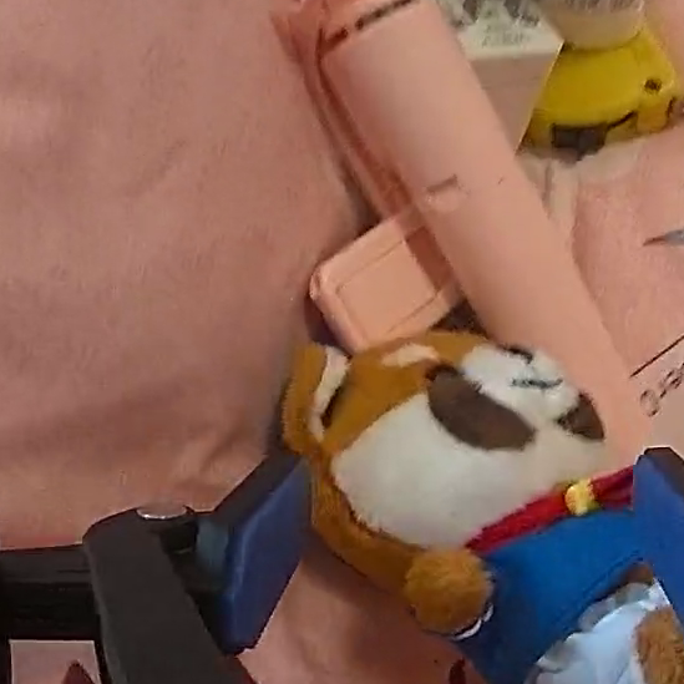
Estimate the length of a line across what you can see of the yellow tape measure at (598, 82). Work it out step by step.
Physical size ~ 2.9 cm
Endpoints: (588, 47), (615, 140)
Size in pixels = sqrt((615 - 588)**2 + (140 - 47)**2) = 97 px
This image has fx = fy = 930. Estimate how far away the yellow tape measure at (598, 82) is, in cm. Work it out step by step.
Depth = focal length * physical size / size in pixels = 930 * 2.9 / 97 = 27.8 cm
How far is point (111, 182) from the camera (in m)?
0.167
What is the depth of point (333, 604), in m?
0.189
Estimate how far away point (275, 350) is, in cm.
21.3
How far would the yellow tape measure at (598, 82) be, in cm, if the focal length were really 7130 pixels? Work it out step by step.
Depth = focal length * physical size / size in pixels = 7130 * 2.9 / 97 = 213.2 cm
